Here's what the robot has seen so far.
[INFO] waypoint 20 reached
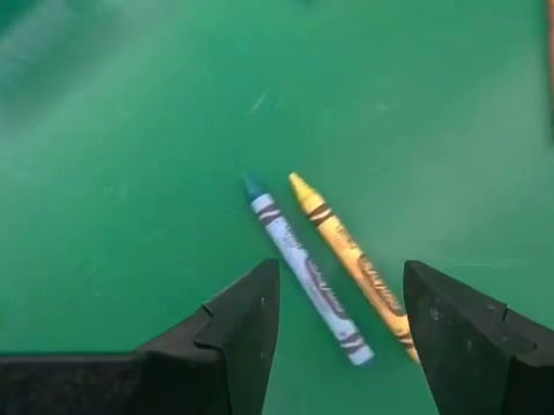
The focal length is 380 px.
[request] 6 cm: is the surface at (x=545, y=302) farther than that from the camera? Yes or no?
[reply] Yes
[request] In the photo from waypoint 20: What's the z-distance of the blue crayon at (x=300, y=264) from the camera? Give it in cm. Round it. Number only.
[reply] 15
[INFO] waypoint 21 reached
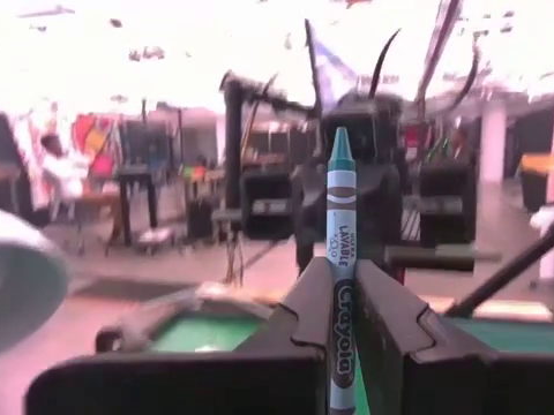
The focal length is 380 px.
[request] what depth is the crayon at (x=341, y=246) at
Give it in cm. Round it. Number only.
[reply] 10
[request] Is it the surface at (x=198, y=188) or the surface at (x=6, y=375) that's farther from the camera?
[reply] surface at (x=198, y=188)
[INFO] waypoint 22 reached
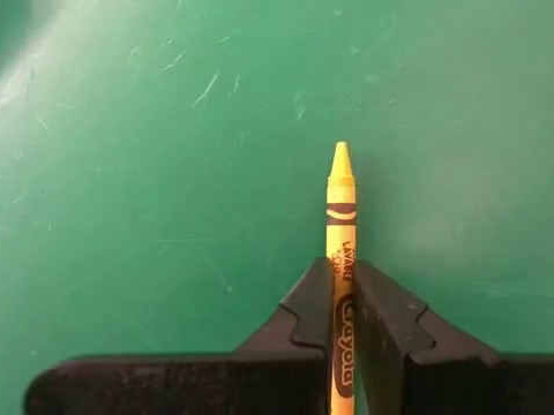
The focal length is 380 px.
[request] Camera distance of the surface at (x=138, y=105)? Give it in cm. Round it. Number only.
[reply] 13
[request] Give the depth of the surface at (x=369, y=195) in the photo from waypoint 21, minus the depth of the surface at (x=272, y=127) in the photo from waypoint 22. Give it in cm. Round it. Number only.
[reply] 14
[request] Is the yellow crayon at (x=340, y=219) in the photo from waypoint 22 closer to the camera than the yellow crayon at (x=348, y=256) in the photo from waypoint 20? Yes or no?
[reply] Yes
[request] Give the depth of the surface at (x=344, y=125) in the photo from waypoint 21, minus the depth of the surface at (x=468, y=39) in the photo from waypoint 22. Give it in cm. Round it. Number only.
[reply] 19
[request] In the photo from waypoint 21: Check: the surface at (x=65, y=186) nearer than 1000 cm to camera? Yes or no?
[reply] Yes
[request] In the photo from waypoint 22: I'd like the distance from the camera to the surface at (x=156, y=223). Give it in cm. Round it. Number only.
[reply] 12
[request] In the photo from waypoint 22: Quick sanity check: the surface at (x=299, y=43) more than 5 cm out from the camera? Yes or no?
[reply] Yes
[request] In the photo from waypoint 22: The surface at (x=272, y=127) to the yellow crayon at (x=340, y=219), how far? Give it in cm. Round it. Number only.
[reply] 4
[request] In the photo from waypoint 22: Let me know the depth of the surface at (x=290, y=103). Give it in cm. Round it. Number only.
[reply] 12
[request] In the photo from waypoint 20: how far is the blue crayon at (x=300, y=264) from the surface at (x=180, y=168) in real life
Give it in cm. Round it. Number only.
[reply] 7
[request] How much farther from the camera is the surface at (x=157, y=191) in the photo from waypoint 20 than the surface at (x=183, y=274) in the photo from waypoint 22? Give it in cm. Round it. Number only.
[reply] 4
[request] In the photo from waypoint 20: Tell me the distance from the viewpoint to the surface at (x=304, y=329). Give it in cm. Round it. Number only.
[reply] 15
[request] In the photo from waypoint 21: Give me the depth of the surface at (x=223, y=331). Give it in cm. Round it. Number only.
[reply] 69
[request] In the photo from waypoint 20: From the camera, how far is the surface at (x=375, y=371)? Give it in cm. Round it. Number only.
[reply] 15
